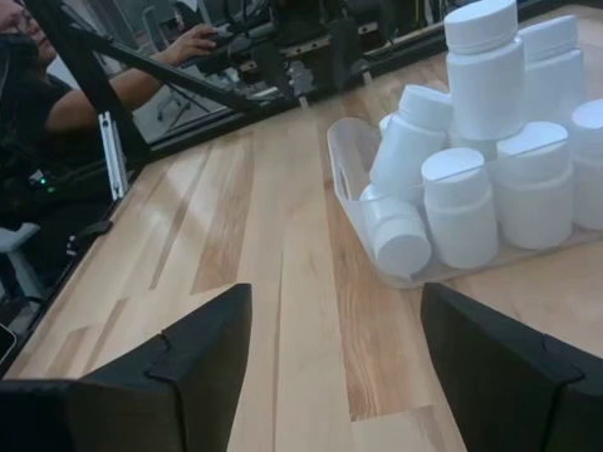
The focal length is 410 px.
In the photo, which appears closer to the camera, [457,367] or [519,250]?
[457,367]

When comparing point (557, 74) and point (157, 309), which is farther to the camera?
point (157, 309)

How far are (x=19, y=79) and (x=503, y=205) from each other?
0.832 metres

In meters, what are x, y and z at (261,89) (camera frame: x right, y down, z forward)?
(-0.067, -0.231, 0.694)

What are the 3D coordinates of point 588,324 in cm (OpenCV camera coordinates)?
(15.0, 5.2, 21.2)

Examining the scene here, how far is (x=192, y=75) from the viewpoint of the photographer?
0.676 meters

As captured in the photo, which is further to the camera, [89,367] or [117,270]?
[117,270]

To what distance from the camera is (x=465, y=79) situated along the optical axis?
8.94 inches

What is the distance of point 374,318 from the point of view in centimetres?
26.8

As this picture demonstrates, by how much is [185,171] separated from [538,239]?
507mm

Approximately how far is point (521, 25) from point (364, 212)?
1.688 feet

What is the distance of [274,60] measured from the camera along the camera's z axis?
48.0cm

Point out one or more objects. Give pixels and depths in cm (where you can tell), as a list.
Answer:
- basket (351, 170)
- person (91, 114)
- bottles (499, 176): 23.6 cm

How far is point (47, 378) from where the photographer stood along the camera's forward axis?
343mm

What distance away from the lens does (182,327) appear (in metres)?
0.077

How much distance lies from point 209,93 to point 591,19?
0.552m

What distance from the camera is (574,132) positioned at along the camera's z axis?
0.227 metres

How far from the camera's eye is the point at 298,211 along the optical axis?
1.344 ft
